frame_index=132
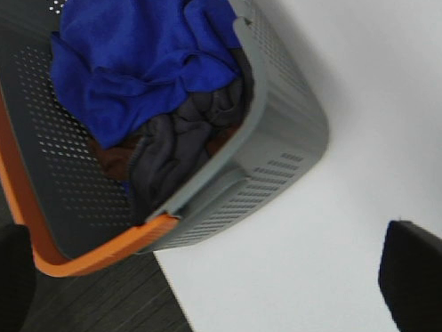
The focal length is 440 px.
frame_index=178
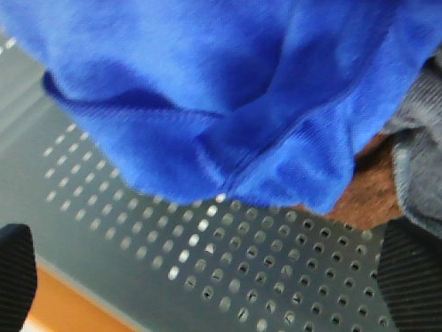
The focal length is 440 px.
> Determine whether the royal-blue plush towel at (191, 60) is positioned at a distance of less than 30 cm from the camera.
yes
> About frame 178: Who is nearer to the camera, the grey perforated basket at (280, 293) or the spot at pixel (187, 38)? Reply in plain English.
Should be the spot at pixel (187, 38).
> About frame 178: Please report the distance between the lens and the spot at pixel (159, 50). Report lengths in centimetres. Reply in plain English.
It's 20.4 cm away.
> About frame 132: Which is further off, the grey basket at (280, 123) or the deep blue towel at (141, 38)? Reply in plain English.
That's the deep blue towel.
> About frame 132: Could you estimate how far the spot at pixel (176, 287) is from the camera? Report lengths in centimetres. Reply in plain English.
Roughly 52.2 cm from the viewpoint.
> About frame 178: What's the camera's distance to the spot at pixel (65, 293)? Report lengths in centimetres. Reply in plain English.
Estimated at 22.5 cm.
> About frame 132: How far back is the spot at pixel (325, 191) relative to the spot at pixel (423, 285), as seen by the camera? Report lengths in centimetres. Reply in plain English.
Around 33.8 cm, I think.
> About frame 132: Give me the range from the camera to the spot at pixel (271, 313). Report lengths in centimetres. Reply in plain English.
The spot at pixel (271, 313) sits about 46.2 cm away.
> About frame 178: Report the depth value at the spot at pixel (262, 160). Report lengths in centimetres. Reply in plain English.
Maybe 19.8 cm.
